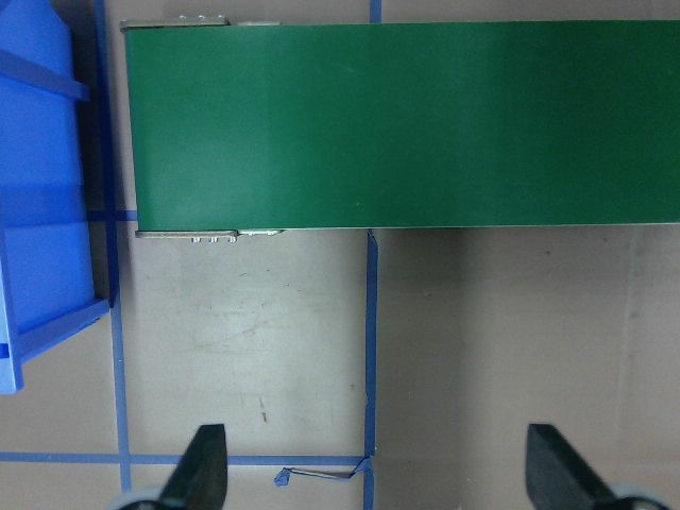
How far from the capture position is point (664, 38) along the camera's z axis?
367 millimetres

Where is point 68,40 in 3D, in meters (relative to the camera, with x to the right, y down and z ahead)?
(-0.234, -0.184, 0.418)

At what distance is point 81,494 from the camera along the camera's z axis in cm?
49.0

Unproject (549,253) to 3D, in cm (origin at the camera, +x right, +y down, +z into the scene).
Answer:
(19.1, -0.3, 45.4)

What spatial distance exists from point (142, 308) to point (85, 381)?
94 millimetres

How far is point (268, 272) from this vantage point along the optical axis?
0.46m

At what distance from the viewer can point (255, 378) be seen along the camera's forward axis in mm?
473

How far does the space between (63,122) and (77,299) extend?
149 mm

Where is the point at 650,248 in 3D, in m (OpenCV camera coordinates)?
(0.284, -0.008, 0.453)

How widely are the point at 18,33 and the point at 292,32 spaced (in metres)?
0.19

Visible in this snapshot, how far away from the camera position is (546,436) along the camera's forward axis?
0.441 ft

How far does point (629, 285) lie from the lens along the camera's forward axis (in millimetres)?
458

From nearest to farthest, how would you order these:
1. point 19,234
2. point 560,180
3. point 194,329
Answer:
point 19,234, point 560,180, point 194,329

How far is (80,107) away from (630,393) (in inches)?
22.69

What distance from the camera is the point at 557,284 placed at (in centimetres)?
45.8

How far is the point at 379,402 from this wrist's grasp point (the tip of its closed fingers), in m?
0.33

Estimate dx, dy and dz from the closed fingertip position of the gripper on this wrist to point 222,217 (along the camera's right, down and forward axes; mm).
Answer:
(-105, -88, 220)

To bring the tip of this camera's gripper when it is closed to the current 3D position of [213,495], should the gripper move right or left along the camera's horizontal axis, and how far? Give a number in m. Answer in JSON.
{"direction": "left", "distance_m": 0.047}

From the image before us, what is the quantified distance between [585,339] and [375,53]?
0.32 m

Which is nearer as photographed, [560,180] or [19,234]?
[19,234]

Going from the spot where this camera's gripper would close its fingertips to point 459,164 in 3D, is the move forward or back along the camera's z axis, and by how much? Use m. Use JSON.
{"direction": "forward", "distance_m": 0.217}

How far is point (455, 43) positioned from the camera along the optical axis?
365 mm

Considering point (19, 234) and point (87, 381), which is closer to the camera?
point (19, 234)

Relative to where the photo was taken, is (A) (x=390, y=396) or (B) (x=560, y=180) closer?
(B) (x=560, y=180)

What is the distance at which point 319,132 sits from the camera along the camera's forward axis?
1.228 feet

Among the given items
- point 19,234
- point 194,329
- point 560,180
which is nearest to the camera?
point 19,234

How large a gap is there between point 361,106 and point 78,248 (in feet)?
0.90
